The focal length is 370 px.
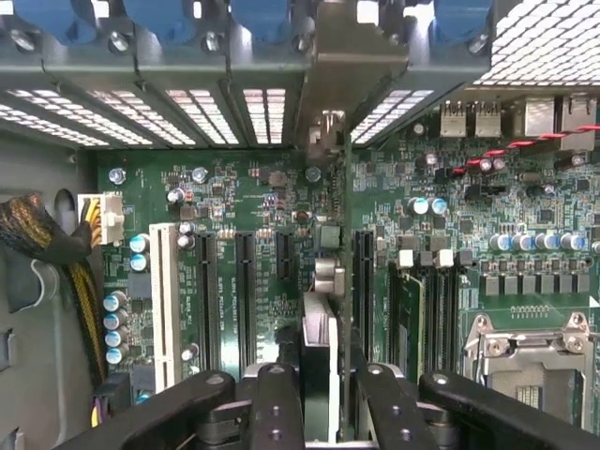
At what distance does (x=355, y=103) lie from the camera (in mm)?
112

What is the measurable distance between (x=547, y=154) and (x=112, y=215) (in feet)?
0.743

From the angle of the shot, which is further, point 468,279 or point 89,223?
point 468,279

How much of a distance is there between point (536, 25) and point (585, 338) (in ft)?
0.586

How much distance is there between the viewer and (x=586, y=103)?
0.169m

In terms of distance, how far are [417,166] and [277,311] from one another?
10.7cm

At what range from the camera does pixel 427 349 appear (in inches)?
7.87

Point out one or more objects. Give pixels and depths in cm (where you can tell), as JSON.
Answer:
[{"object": "motherboard", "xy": [235, 197], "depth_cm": 19.2}, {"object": "gpu", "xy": [323, 272]}]

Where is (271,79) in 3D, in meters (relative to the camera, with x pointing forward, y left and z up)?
(0.091, 0.007, 0.037)

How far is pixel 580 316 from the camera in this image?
20.5cm

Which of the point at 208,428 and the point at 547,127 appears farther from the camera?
the point at 547,127

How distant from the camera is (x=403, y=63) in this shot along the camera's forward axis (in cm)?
8.5

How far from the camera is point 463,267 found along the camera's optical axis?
0.185 metres

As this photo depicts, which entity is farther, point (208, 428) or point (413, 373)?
point (413, 373)

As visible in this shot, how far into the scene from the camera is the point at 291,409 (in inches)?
3.36

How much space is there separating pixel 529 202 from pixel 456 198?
4.2 cm

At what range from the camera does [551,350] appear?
201 millimetres

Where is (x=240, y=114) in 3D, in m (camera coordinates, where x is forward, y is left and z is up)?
(0.125, 0.020, 0.039)
